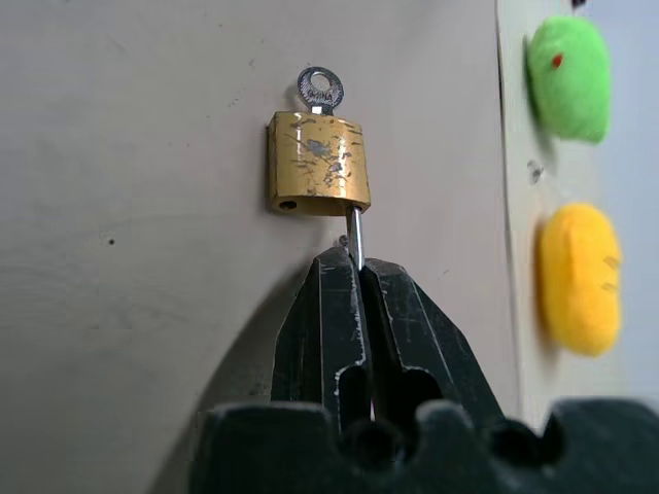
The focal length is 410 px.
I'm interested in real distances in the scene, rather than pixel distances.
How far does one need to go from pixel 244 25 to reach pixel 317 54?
0.027m

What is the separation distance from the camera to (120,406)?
0.074 metres

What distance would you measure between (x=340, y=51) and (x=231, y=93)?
0.050 meters

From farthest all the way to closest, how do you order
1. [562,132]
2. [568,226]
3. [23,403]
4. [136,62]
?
[562,132] → [568,226] → [136,62] → [23,403]

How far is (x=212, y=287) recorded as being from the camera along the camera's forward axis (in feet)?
0.293

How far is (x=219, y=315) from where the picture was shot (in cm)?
9.0

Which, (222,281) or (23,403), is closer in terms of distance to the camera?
(23,403)

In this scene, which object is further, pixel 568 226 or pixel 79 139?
pixel 568 226

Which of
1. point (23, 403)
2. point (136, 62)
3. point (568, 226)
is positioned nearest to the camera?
point (23, 403)

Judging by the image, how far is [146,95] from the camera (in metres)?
0.085

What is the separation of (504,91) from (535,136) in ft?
0.179

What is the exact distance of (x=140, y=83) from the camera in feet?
0.278

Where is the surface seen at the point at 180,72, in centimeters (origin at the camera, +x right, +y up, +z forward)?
(-3.3, 4.0, 9.2)

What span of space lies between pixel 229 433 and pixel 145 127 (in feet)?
0.213

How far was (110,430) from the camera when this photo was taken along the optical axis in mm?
72

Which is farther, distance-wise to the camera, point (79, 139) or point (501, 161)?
point (501, 161)

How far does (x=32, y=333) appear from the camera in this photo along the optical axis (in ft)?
0.215

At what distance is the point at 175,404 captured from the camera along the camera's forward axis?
8.0cm

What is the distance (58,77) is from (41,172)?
0.018m

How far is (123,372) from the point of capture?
0.244ft

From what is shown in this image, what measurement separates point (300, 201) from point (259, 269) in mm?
20

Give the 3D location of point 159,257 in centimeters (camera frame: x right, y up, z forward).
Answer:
(-3.3, -0.2, 8.2)

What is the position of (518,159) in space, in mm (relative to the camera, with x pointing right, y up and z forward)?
(121, 56, 254)
